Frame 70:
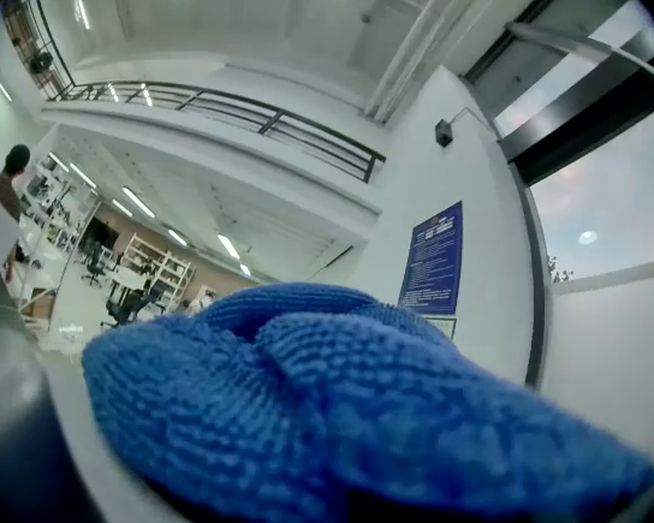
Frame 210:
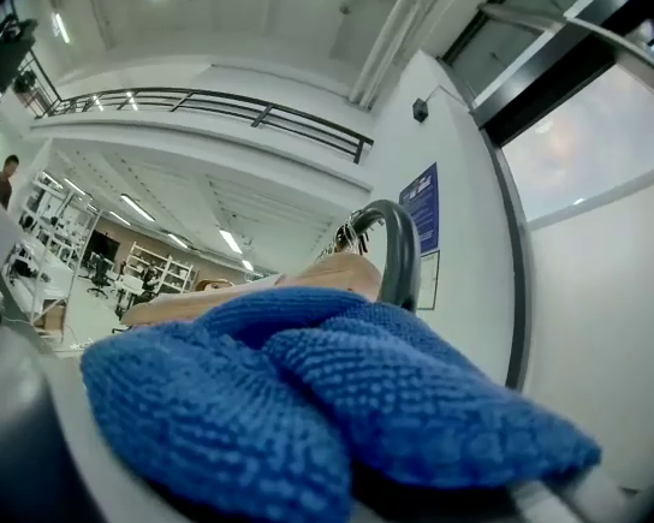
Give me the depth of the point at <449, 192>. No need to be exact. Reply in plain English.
The distance from the camera to the point at <449, 192> is 2 ft.

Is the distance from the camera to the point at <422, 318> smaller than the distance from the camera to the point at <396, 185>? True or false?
true

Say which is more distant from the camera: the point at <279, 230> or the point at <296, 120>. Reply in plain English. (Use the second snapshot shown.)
Comparing the point at <296, 120> and the point at <279, 230>, the more distant object is the point at <279, 230>.

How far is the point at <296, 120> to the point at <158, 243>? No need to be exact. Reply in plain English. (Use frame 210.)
Measured point to point, the point at <296, 120> and the point at <158, 243> are 22 ft apart.

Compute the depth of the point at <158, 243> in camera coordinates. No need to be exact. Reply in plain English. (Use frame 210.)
Seen from the camera, the point at <158, 243> lies at a depth of 17 ft.

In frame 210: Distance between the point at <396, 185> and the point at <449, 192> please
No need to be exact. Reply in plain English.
The real-world distance between the point at <396, 185> and the point at <449, 192> is approximately 2 ft.

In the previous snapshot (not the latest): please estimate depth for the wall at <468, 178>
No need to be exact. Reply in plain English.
From where the picture was taken, the wall at <468, 178> is about 2 ft away.

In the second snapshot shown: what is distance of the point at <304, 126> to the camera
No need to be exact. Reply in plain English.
The camera is separated from the point at <304, 126> by 7 ft.

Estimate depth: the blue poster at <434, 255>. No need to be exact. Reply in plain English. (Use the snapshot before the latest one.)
The blue poster at <434, 255> lies at roughly 2 ft from the camera.

